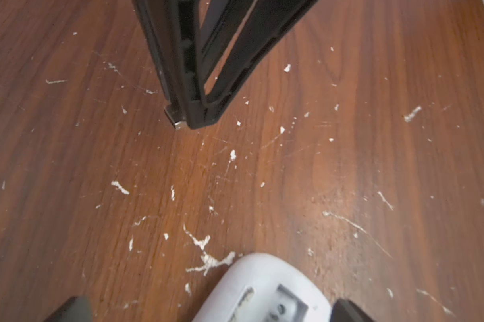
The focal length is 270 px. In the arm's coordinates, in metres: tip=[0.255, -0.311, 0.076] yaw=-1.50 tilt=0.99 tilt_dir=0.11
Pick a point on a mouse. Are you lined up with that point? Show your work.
Mouse: at (255, 305)
Going straight down, the gripper lands at: (211, 303)
Offset right in the picture ≈ 0.019 m
Offset up in the picture ≈ 0.000 m
Picture right, in the arm's axes = (cos(yaw), sin(yaw)) = (cos(-1.50), sin(-1.50)) = (0.071, -0.997)
Picture up, in the arm's axes = (-sin(yaw), cos(yaw)) = (0.997, 0.071)
Move = offset right × picture right + offset up × picture up = 0.019 × (0.071, -0.997) + 0.000 × (0.997, 0.071) = (0.001, -0.019) m
Goal = tip + move = (0.255, -0.311) + (0.001, -0.019) = (0.256, -0.330) m
Distance to move = √(0.001² + (-0.019)²) = 0.019 m
Lined up (within 0.02 m)? 0.019 < 0.02, so yes
